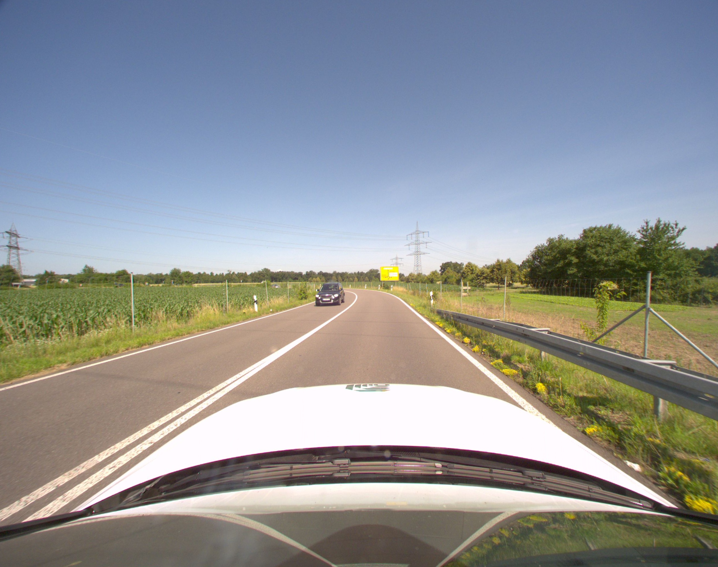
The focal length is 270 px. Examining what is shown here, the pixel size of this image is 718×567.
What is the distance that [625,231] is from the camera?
34.2m

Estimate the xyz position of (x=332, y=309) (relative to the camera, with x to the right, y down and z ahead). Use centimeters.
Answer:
(-189, 162, 1606)

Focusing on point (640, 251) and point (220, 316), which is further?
point (640, 251)

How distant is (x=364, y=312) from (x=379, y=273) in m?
35.8

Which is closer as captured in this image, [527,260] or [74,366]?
[74,366]

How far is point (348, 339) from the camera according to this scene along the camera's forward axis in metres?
7.26

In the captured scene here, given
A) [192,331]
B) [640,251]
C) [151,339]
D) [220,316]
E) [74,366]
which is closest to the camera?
[74,366]

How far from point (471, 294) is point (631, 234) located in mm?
20825

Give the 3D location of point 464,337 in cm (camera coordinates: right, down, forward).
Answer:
(263, 144, 703)

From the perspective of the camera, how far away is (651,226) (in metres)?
28.5

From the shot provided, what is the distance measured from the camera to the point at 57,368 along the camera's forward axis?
5.18m

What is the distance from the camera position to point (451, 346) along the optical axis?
6.32 meters

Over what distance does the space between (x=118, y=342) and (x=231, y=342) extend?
3.10 m

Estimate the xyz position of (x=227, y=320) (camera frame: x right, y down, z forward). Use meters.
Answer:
(-5.79, 1.61, 11.42)

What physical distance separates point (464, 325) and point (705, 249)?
37.6 metres

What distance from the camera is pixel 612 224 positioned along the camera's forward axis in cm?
3516

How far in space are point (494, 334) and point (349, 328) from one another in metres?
4.42

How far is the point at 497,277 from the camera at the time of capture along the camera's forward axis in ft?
203

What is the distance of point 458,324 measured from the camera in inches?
349

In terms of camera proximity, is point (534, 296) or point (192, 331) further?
point (534, 296)

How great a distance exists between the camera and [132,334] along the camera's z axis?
812 cm

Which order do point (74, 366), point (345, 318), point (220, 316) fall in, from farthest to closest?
point (220, 316), point (345, 318), point (74, 366)

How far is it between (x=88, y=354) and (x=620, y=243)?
149ft
